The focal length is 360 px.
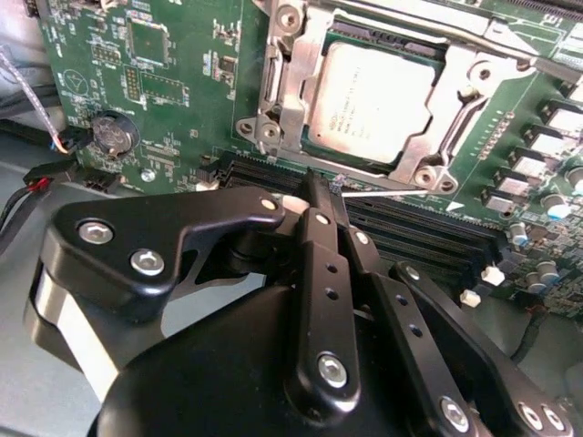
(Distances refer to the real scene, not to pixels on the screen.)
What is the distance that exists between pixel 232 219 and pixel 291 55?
0.244 ft

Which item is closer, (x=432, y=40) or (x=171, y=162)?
(x=432, y=40)

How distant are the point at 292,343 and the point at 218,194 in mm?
53

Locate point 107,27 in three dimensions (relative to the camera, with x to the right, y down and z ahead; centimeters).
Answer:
(-7.6, -7.8, 14.8)

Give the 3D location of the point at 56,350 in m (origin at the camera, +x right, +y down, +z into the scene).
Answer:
(-0.052, 0.030, 0.079)

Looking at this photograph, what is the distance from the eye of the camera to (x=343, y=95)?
13.6cm

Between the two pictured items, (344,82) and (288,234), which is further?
(344,82)

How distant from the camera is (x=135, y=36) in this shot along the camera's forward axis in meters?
0.148

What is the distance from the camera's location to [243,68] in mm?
146

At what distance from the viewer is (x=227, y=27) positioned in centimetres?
13.7

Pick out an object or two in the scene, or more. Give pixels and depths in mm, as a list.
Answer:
- thin silver metal cpu cover [290, 96]: 142 mm

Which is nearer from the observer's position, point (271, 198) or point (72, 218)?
point (72, 218)

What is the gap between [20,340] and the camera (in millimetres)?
146

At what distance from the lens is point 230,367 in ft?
0.206

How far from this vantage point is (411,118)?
0.450 feet

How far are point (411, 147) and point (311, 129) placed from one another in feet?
0.134

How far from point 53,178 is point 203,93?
10.3 centimetres

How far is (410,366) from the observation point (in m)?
0.071
